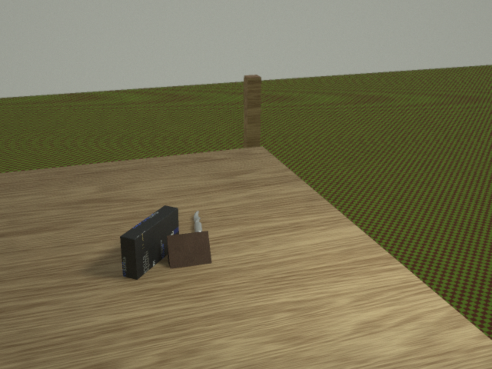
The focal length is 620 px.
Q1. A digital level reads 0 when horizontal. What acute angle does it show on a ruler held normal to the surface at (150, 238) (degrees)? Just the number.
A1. 0

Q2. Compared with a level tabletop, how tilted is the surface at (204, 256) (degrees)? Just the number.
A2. 63

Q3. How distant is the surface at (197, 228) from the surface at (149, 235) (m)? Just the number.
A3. 0.14

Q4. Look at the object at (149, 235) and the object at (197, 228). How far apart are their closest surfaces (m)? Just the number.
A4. 0.04

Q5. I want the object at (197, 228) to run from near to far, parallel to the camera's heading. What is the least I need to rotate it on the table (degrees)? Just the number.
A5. 7

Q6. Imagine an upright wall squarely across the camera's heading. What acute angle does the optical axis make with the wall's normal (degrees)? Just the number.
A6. 22

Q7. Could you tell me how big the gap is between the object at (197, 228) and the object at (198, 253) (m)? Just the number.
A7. 0.07

